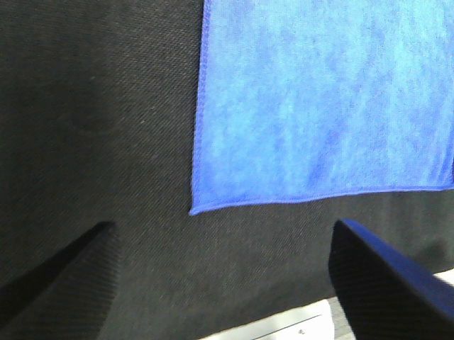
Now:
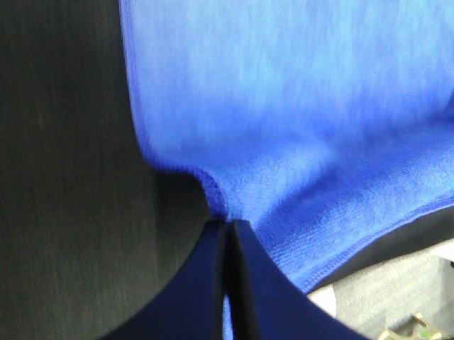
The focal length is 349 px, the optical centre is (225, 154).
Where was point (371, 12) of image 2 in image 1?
[370, 73]
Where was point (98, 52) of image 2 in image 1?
[184, 84]
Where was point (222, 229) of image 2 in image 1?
on the gripper
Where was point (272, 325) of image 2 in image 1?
on the gripper
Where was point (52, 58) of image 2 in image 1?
[156, 86]
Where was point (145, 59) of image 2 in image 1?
[212, 91]
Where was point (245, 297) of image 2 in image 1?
on the gripper
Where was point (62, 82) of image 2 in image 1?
[160, 102]
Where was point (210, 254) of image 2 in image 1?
on the gripper
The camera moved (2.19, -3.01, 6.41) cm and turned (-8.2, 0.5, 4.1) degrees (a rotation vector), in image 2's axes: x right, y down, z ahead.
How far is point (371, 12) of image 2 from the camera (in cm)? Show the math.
In image 1: (370, 73)
Lens distortion: small
With the camera's turn undone = (370, 73) rotated by (8.2, -0.5, -4.1) degrees = (365, 8)
Shift in x = 365 - 371 = -6 px, too small to triangulate
Estimated depth ≈ 24.2 cm
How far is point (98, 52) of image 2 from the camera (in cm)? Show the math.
In image 1: (184, 84)
Lens distortion: small
With the camera's turn undone = (184, 84) rotated by (8.2, -0.5, -4.1) degrees = (172, 33)
Shift in x = 172 - 98 = 74 px
Pixels from centre = 172 - 225 = -53 px
Depth = (focal length · move right - pixels from centre · move ahead) / shift = (349 · 2.19 - (-53) · 6.41) / 74 = (764.31 - (-339.73)) / 74 = 1104.04 / 74 = 14.9 cm
